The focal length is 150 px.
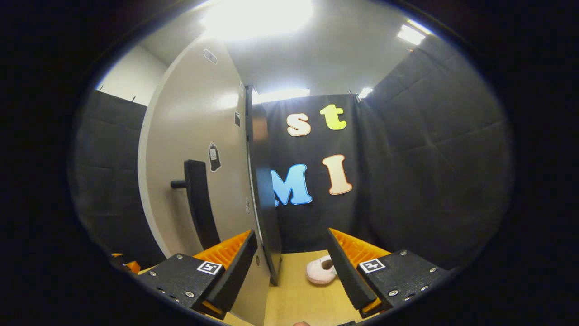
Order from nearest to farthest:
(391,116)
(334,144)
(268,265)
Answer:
(268,265), (391,116), (334,144)

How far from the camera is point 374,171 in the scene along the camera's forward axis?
79.9 centimetres

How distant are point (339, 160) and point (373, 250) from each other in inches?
35.02

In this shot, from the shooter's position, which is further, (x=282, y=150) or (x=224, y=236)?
(x=282, y=150)

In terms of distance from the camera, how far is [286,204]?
90.7cm

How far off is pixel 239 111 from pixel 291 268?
86.9cm

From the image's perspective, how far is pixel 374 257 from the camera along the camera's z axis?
7.2 cm

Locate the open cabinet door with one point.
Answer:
[199, 136]

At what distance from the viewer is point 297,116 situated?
105.6 cm

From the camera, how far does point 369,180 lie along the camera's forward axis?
2.736ft

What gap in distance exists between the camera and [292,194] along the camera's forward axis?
905mm

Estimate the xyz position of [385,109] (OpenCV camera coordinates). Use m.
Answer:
(0.595, -0.405, 0.695)

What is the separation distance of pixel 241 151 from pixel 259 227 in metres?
0.25

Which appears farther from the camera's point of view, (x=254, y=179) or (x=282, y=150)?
(x=282, y=150)

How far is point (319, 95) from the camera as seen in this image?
1.10 m

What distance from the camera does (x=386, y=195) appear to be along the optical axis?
0.69 m

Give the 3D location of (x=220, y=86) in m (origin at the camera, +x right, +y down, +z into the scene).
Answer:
(-0.155, -0.197, 0.242)

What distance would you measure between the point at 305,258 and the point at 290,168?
678 millimetres
